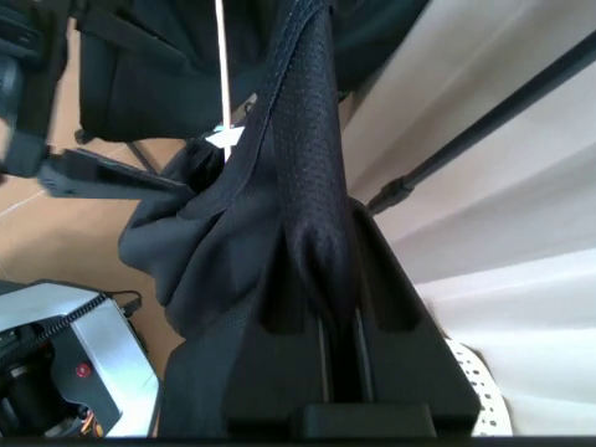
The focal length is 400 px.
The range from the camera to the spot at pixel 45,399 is 34.7 inches.
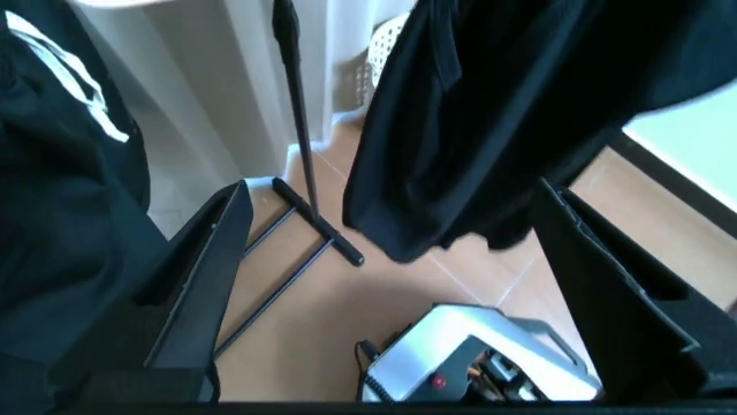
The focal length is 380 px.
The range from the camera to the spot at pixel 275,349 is 43.4 inches.
